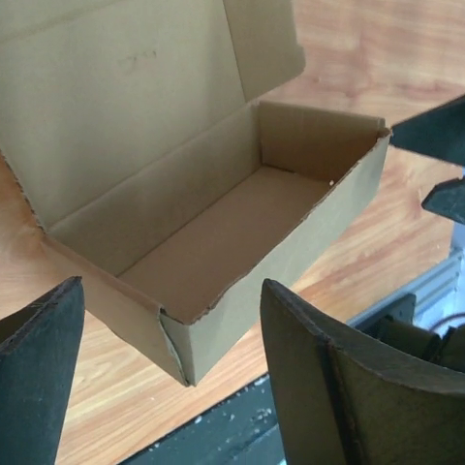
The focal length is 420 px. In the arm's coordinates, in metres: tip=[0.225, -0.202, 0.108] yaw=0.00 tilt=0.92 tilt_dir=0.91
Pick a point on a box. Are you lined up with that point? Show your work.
Box: at (197, 186)
Going straight down, the gripper lands at: (65, 241)
Gap right in the image ~ 0.103 m
Gap up in the image ~ 0.023 m
Image right, in the arm's axes = (cos(yaw), sin(yaw)) = (cos(0.00), sin(0.00)) = (1.000, 0.000)
Image up, in the arm's axes = (-sin(yaw), cos(yaw)) = (0.000, 1.000)
Move = gap right * image right + gap up * image up = 0.103 * (1.000, 0.000) + 0.023 * (0.000, 1.000) = (0.103, 0.023) m
New position = tip + move = (0.225, -0.202) + (0.103, 0.023) = (0.328, -0.179) m
Length of the move = sqrt(0.103**2 + 0.023**2) = 0.106 m
Lined up (within 0.02 m)? 0.106 >= 0.02, so no
